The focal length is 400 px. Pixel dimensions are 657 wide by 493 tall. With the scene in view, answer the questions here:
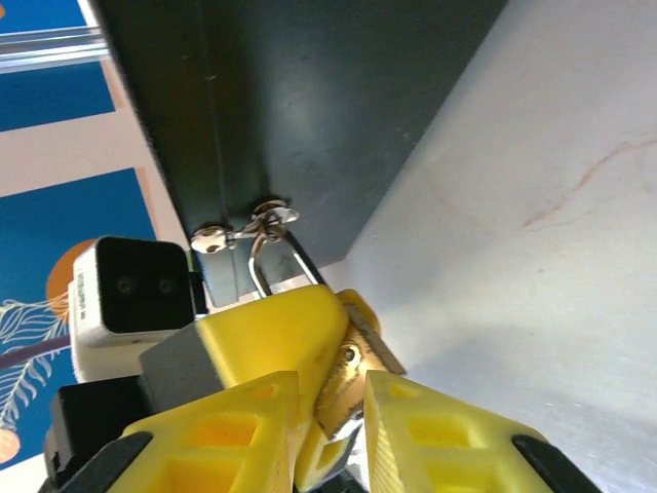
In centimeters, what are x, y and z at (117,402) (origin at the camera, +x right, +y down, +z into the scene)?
(-6.9, 5.2, 13.3)

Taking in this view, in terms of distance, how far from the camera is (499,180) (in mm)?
122

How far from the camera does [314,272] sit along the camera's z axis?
0.126 m

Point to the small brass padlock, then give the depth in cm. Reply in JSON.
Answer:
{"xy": [361, 362], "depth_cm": 10.6}

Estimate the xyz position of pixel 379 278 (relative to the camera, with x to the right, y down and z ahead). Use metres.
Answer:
(0.029, 0.018, 0.221)

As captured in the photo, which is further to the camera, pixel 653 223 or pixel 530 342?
pixel 530 342

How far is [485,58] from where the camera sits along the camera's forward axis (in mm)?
113

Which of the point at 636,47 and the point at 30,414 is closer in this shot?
the point at 636,47

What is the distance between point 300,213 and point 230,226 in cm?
3.1

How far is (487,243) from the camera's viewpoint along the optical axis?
0.442ft

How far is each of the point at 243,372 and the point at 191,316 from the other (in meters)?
0.093

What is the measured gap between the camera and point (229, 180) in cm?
11.4

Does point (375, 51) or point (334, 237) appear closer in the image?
point (375, 51)

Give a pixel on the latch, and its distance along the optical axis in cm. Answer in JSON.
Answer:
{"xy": [246, 228], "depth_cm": 14.7}

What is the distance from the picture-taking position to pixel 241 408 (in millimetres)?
73

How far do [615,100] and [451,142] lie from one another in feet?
0.181

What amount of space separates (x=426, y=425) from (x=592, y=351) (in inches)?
2.61

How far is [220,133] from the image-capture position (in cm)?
9.4

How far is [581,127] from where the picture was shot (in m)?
0.094
